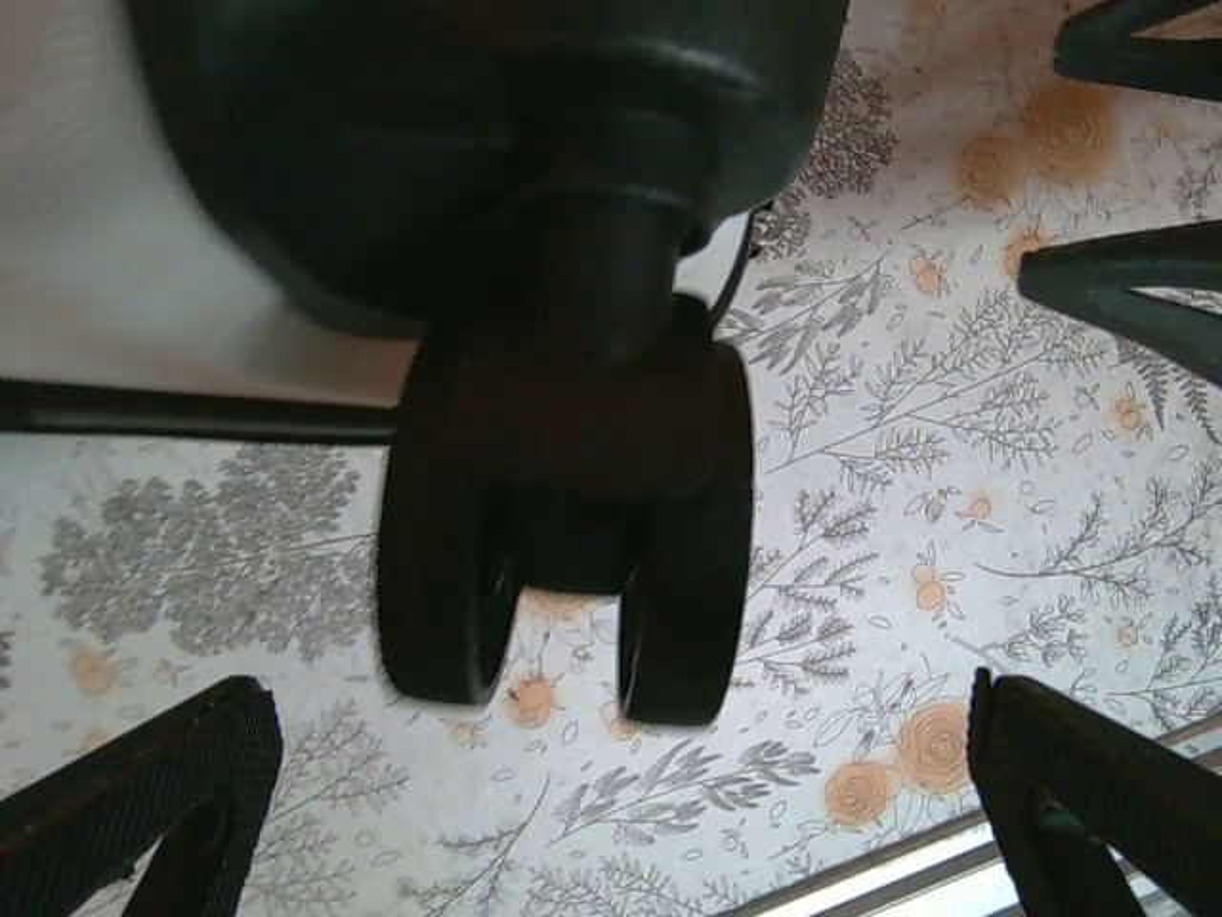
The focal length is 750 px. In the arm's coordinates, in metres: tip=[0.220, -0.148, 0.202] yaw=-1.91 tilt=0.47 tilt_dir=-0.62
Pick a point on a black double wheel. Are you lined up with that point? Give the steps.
Black double wheel: at (564, 514)
Going straight down, the gripper lands at: (625, 713)
Error right in the image ≈ -0.008 m
Error up in the image ≈ 0.026 m
Image right, in the arm's axes = (cos(yaw), sin(yaw)) = (cos(-1.91), sin(-1.91)) = (-0.333, -0.943)
Image up, in the arm's axes = (-sin(yaw), cos(yaw)) = (0.943, -0.333)
Move = error right × image right + error up × image up = -0.008 × (-0.333, -0.943) + 0.026 × (0.943, -0.333) = (0.027, -0.001) m
Goal = tip + move = (0.220, -0.148) + (0.027, -0.001) = (0.247, -0.149) m
Length of the move = √(0.027² + (-0.001)²) = 0.027 m
Lined up (within 0.02 m)? 0.027 ≥ 0.02, so no
